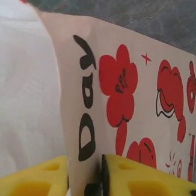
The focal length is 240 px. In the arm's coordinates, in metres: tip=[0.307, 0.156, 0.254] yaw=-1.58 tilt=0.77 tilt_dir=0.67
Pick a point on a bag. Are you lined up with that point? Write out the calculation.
Bag: at (134, 84)
Where the gripper would land if it went straight down: (121, 150)
Offset right in the image ≈ 0.007 m
Offset up in the image ≈ 0.035 m
Image right, in the arm's axes = (cos(yaw), sin(yaw)) = (cos(-1.58), sin(-1.58)) = (-0.009, -1.000)
Image up, in the arm's axes = (-sin(yaw), cos(yaw)) = (1.000, -0.009)
Move = offset right × image right + offset up × image up = 0.007 × (-0.009, -1.000) + 0.035 × (1.000, -0.009) = (0.035, -0.007) m
New position = tip + move = (0.307, 0.156) + (0.035, -0.007) = (0.342, 0.149) m
Distance to move = √(0.035² + (-0.007)²) = 0.036 m
Lined up (within 0.02 m)? 0.036 ≥ 0.02, so no
